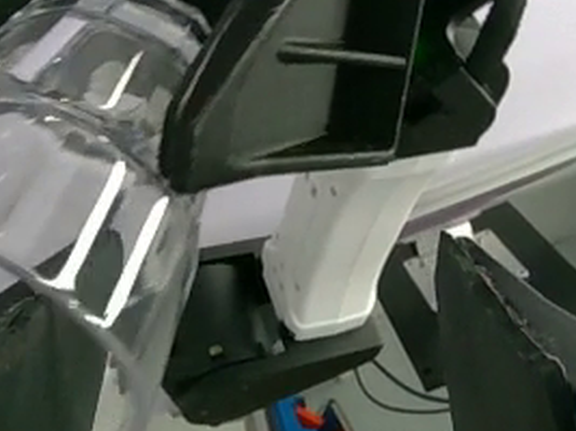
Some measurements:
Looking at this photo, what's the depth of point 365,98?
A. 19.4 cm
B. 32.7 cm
A. 19.4 cm
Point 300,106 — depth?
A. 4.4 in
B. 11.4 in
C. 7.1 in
C. 7.1 in
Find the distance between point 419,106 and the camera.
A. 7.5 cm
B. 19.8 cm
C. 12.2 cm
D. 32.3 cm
D. 32.3 cm
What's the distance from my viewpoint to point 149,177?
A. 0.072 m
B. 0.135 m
B. 0.135 m
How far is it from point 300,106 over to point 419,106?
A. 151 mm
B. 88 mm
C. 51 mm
A. 151 mm
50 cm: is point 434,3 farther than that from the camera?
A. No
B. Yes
A. No
